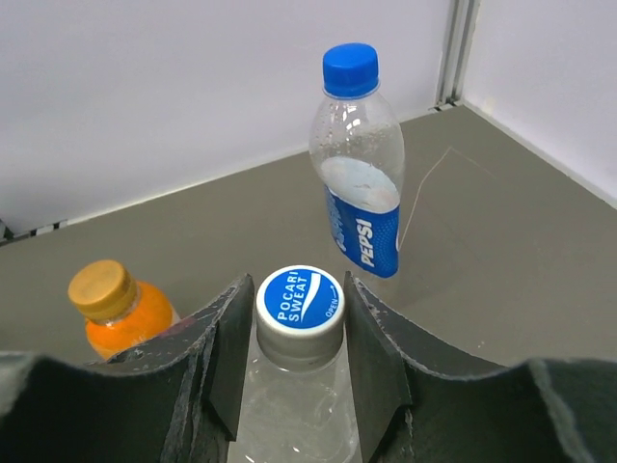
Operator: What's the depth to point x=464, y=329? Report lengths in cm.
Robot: 33.8
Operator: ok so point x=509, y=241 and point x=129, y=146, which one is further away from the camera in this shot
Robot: point x=129, y=146
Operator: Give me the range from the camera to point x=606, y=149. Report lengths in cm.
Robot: 44.5
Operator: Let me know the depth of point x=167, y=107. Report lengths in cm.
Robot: 50.8
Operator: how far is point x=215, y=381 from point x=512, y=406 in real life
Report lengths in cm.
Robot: 6.6
